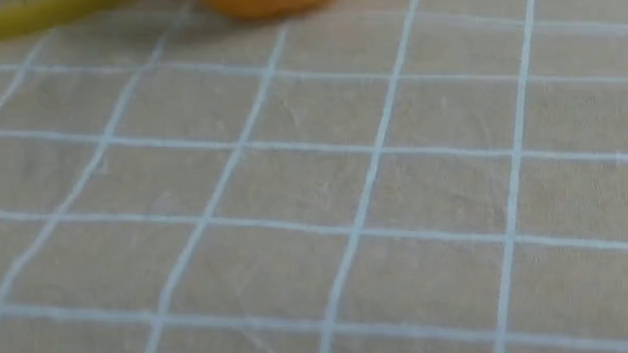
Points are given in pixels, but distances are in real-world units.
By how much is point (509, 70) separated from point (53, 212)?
0.566ft

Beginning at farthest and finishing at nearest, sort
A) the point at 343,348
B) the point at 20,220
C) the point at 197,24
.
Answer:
the point at 197,24 > the point at 20,220 > the point at 343,348

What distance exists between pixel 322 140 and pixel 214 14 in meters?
0.103

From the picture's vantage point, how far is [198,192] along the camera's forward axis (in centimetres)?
33.6

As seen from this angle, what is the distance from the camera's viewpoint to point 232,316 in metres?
0.292

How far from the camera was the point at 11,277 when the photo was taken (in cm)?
32.0

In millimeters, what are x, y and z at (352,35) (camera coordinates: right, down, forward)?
(16, -59, 392)

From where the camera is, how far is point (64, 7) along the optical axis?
0.424m

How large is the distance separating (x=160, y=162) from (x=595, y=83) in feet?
0.536

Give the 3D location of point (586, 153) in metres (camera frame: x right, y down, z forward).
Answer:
(0.095, -0.008, 0.318)

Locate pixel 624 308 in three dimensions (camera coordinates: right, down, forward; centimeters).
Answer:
(9.1, 3.9, 26.8)

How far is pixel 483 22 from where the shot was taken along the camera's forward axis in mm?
385

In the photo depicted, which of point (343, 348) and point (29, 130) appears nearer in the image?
point (343, 348)

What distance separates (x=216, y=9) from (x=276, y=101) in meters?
0.060

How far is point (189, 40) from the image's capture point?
406 millimetres

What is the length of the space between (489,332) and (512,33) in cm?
15.2

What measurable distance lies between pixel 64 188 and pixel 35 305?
0.052 m

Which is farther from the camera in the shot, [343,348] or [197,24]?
[197,24]

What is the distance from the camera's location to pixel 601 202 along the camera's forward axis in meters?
0.299

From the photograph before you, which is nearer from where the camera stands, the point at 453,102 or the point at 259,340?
the point at 259,340

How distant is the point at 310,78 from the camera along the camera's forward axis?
374 mm

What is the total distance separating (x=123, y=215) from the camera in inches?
13.11

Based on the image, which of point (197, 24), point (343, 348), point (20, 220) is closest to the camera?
point (343, 348)
